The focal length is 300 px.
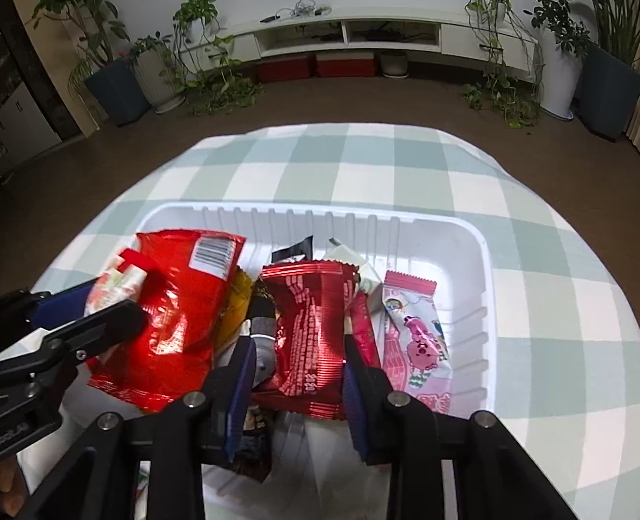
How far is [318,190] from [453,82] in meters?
1.629

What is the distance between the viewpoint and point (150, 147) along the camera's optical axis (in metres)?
1.410

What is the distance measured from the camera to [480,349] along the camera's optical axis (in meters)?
0.136

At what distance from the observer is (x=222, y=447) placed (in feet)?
0.196

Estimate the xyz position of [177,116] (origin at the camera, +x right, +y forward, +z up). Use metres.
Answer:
(-0.900, 1.586, 0.943)

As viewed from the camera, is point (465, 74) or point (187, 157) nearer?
point (187, 157)

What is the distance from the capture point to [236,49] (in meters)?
1.327

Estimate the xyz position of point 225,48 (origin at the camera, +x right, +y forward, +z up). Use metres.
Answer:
(-0.513, 1.314, 1.225)

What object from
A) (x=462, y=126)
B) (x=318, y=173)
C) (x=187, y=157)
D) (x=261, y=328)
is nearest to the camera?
(x=261, y=328)

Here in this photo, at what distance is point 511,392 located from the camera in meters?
0.137

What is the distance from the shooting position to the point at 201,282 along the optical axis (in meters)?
0.151

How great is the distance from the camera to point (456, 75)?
1359 mm

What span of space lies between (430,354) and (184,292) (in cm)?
13.3

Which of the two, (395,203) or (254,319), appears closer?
(254,319)

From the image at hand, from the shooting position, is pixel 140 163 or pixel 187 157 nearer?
pixel 187 157

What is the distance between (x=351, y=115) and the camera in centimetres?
120.7

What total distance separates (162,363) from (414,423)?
0.411 ft

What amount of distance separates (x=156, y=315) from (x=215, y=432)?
91 mm

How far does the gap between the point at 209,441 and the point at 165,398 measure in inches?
3.38

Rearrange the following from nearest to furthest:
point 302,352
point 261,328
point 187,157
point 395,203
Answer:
point 302,352
point 261,328
point 395,203
point 187,157

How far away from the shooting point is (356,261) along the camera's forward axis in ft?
0.540

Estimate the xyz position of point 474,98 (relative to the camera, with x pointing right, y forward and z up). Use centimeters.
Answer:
(77.9, 116.2, 79.6)

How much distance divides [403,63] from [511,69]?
2.010 feet
